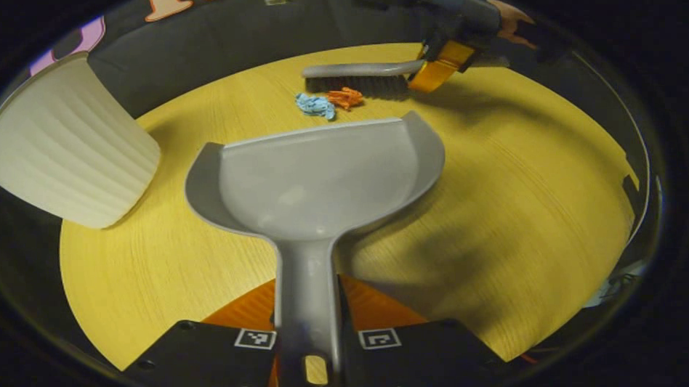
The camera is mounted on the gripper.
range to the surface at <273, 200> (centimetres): 19.1
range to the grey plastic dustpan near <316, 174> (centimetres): 20.4
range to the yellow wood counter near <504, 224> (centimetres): 17.6
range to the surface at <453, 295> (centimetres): 14.6
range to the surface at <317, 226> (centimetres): 17.7
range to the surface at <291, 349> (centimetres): 7.6
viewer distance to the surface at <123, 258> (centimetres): 16.2
